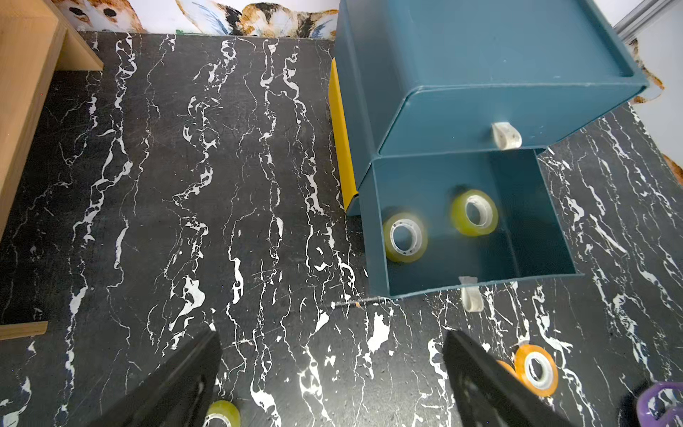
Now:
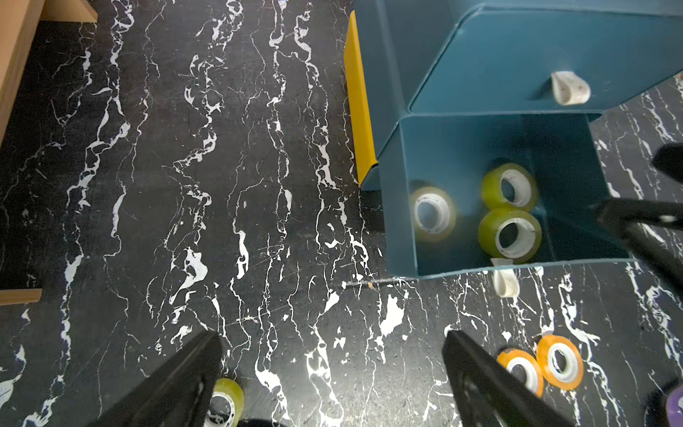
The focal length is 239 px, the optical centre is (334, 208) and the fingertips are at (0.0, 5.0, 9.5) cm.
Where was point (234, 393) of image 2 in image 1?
[231, 415]
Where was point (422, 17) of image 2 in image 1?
[382, 84]
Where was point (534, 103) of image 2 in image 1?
[482, 144]
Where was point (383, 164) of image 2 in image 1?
[361, 196]
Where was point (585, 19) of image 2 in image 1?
[506, 90]
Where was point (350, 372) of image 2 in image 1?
[340, 388]
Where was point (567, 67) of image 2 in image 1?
[503, 119]
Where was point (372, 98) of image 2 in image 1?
[351, 137]
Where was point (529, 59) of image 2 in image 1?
[470, 115]
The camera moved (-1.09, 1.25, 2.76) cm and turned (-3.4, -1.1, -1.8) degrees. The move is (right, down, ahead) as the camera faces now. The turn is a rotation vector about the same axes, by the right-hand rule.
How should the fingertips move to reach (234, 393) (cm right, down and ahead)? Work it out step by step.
In image 1: (231, 415)
Lens distortion: small
With the camera's turn undone = (231, 415) rotated by (3.4, 1.1, 1.8) degrees = (235, 387)
Parallax in y = 387 - 393 = -6 px, too small to triangulate
Estimated depth ~ 23.7 cm
Right of the camera ~ -9.9 cm
Down from the camera ~ 17.2 cm
Offset = (right, down, depth) - fingertips = (-9.9, 17.2, 23.7) - (0.0, 5.0, 9.5) = (-9.9, 12.2, 14.2) cm
Would closing now pinch that exact spot? no
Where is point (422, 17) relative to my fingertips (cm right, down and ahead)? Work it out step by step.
In image 1: (382, 84)
Lens distortion: small
With the camera's turn undone = (382, 84) rotated by (3.4, 1.1, 1.8) degrees = (393, 67)
Parallax in y = 67 - 17 = 50 px
Pixels from centre = 67 - 208 = -141 px
Depth = (focal length * move down - pixels from centre * move ahead) / parallax = (239 * 1.25 - (-141) * 2.76) / 50 = (298.75 - (-389.16)) / 50 = 687.91 / 50 = 13.8 cm
Right of the camera ~ 5.1 cm
Down from the camera ~ -10.3 cm
Offset = (right, down, depth) - fingertips = (5.1, -10.3, 13.8) - (0.0, 5.0, 9.5) = (5.1, -15.3, 4.3) cm
Would closing now pinch that exact spot? no
